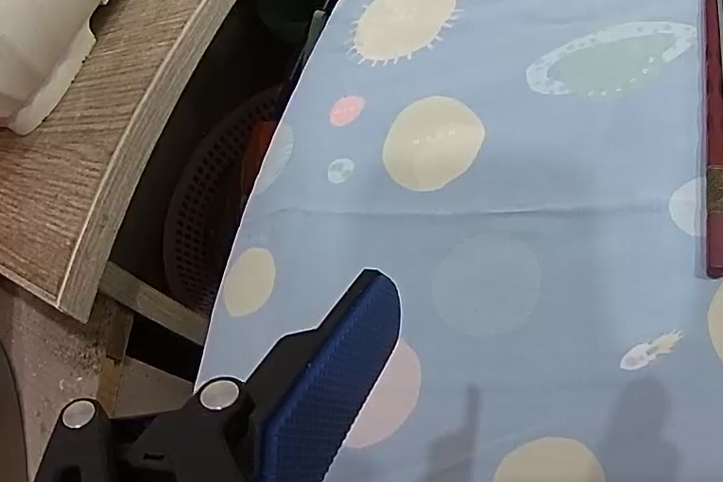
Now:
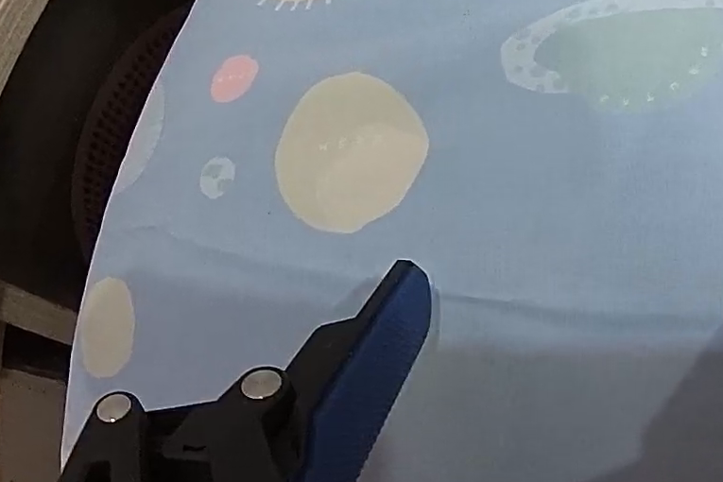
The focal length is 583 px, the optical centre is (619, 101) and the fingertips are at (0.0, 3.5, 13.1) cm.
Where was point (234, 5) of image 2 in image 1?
[339, 66]
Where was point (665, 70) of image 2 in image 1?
[628, 72]
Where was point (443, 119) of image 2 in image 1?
[493, 116]
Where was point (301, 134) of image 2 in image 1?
[399, 136]
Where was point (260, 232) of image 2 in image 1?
[373, 197]
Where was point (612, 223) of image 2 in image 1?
[598, 160]
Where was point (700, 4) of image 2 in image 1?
[649, 32]
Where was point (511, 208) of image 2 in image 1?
[536, 160]
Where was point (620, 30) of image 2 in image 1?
[599, 53]
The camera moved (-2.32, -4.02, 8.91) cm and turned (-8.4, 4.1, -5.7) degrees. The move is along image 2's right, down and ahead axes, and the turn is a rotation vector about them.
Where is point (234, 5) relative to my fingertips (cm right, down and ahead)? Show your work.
In image 1: (339, 66)
Lens distortion: too large to triangulate
Depth by eye ≈ 18.0 cm
Right of the camera ≈ -14.3 cm
Down from the camera ≈ -3.6 cm
Offset = (right, down, depth) − fingertips = (-14.3, -3.6, 18.0) − (0.0, 3.5, 13.1) = (-14.3, -7.1, 4.9) cm
Between the fingers? no
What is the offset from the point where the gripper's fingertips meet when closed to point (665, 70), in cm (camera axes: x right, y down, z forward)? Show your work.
In image 1: (628, 72)
Lens distortion: small
With the camera's turn undone = (628, 72) rotated by (8.4, -4.1, 5.7) degrees = (593, -16)
Disparity in y = -16 − 70 = -86 px
Pixels from centre = -16 − 101 = -117 px
Depth = (focal length × move down − pixels from centre × move ahead) / disparity = (583 × (-4.02) − (-117) × 8.91) / (-86) = (-2343.66 − (-1042.47)) / (-86) = -1301.19 / (-86) = 15.1 cm
Right of the camera = (x − centre x) × depth / focal length = (665 − 619) × 15.1 / 583 = 1.2 cm
Down from the camera = (y − centre y) × depth / focal length = (70 − 101) × 15.1 / 583 = -0.8 cm
Offset = (right, down, depth) − fingertips = (1.2, -0.8, 15.1) − (0.0, 3.5, 13.1) = (1.2, -4.3, 2.0) cm
Between the fingers? no
